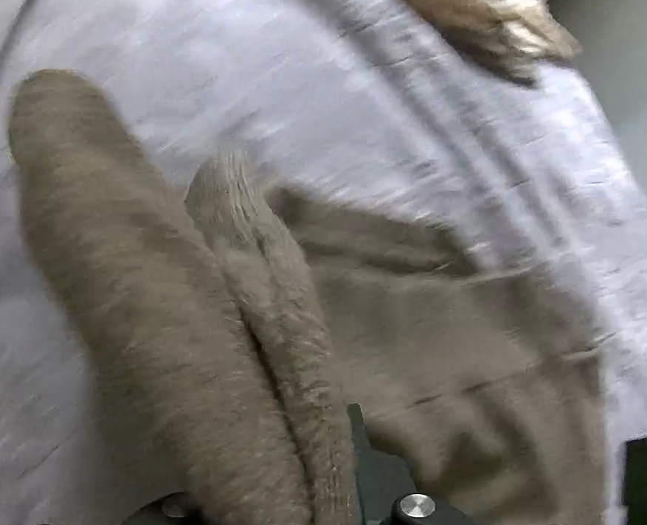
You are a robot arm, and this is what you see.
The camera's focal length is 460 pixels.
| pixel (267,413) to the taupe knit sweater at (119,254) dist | 1.7 in. |
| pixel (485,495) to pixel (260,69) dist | 11.7 in. |
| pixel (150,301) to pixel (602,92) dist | 59.7 in. |
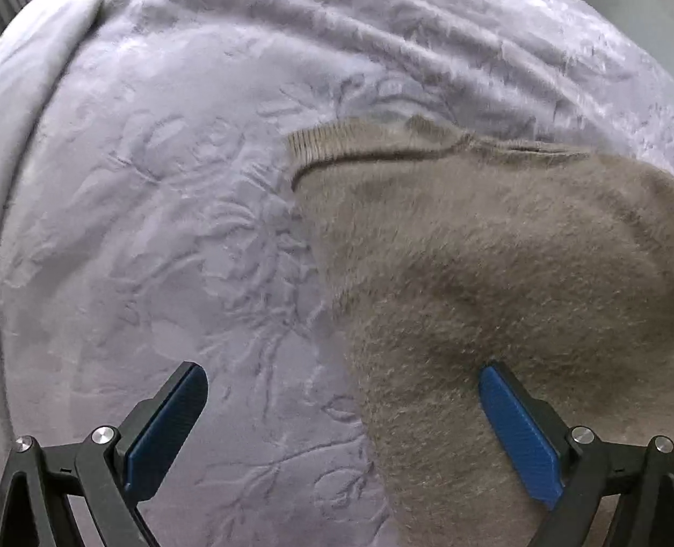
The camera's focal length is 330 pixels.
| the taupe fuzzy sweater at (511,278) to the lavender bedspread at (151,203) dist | 6.7 in. |
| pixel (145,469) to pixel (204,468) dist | 2.7 in. |
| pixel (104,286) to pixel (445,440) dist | 6.6 in. |
